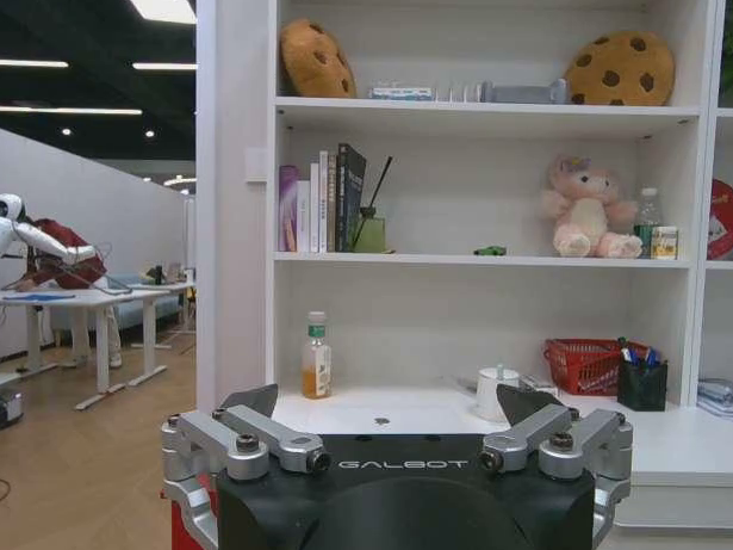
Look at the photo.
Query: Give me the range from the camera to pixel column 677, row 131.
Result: 114.8 cm
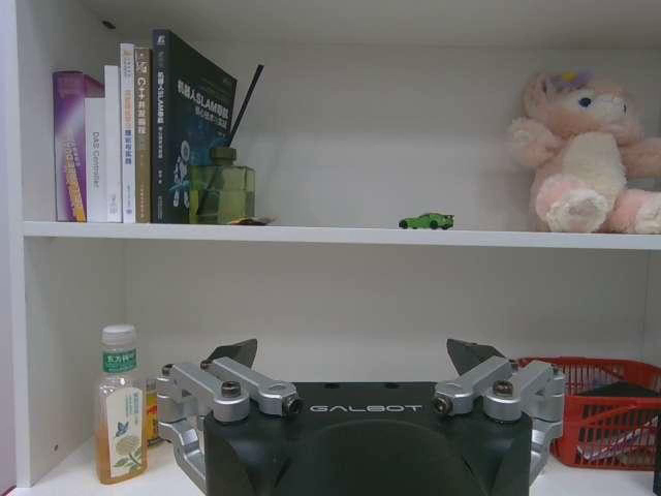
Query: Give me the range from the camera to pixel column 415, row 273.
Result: 74.6 cm
